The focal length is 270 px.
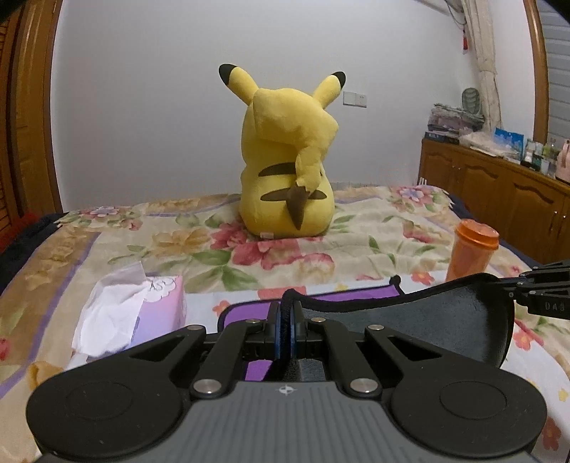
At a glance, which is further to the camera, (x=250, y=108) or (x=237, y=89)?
(x=237, y=89)

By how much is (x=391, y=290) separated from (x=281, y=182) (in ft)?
1.043

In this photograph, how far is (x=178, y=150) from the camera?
1.356 meters

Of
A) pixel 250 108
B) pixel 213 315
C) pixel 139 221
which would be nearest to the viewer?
pixel 213 315

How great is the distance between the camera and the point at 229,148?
4.683ft

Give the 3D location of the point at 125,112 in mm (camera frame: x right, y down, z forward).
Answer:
(-939, -773, 1166)

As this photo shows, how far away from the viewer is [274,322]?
10.8 centimetres

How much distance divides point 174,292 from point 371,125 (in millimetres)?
1663

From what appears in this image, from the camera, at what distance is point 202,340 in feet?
0.290

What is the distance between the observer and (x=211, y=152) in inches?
55.49

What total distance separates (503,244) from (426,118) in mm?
1344

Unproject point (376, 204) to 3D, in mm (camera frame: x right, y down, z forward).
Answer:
(289, -138, 831)

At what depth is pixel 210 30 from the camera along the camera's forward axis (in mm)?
1071

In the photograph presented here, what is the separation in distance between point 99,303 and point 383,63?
1.885 metres

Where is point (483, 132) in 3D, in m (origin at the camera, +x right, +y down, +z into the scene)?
(1.276, -0.748, 1.265)

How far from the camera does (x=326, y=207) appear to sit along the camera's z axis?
1.996 ft

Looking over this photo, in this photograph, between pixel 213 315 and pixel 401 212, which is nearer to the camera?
pixel 213 315

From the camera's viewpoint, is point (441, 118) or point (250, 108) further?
point (441, 118)

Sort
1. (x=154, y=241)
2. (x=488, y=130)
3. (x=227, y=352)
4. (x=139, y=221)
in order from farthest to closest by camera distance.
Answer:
(x=488, y=130) → (x=139, y=221) → (x=154, y=241) → (x=227, y=352)

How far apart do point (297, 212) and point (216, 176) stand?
42.30 inches

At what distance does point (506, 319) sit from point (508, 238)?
1.301 m

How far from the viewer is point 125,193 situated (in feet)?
4.536

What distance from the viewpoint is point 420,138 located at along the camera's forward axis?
1.649 m
